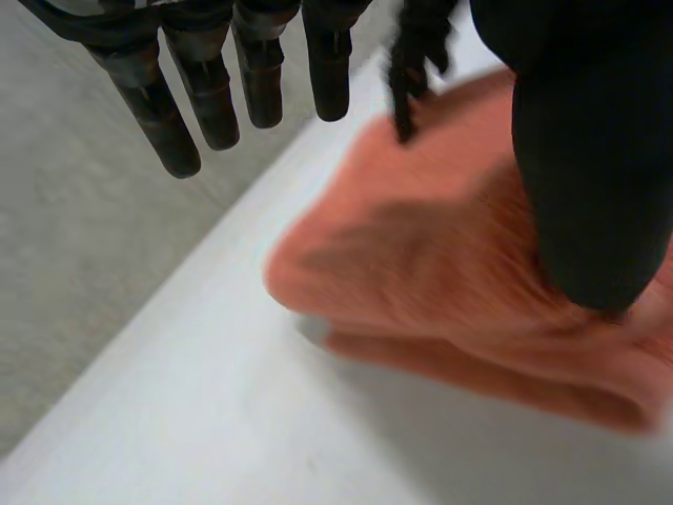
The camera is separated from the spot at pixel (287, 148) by 71.2 centimeters.
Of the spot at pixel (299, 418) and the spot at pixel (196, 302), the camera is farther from the spot at pixel (196, 302).
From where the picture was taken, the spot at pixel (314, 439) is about 21.4 centimeters away.
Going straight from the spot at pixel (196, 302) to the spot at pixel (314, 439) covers 30.4 centimeters.
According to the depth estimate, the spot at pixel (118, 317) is 62.2 centimeters from the camera.
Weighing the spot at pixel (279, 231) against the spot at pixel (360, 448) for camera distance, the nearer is the spot at pixel (360, 448).
